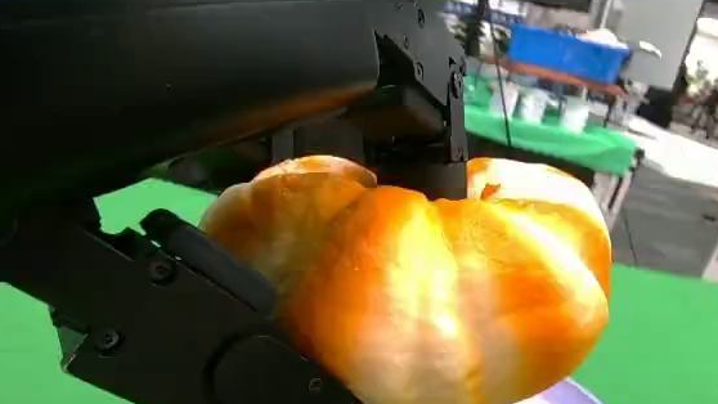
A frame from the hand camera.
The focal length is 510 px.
Operator: Would you need to subtract from the blue bin at (589, 61)'s x-coordinate to reach the centre's x?
Robot: Yes
Operator: Would rotating the camera to the left push the blue bin at (589, 61) further from the centre of view?
Robot: Yes
